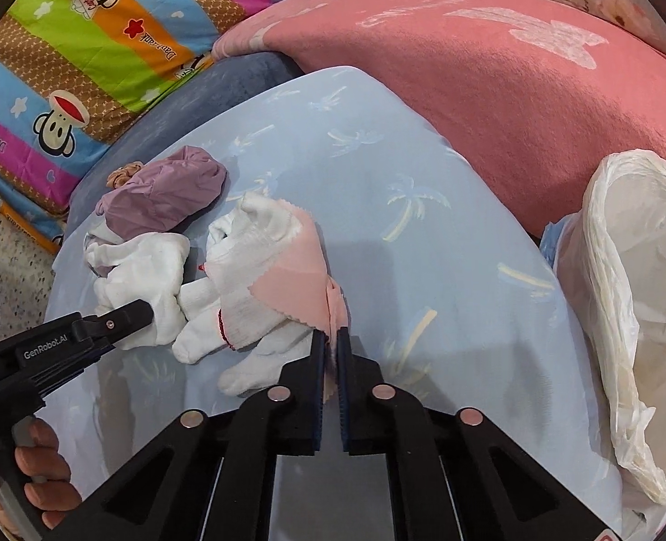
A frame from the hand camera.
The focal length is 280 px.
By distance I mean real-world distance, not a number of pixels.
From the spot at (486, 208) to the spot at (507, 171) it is 190 mm.
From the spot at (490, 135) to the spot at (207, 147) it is 333 mm.
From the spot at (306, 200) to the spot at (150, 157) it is 489 mm.
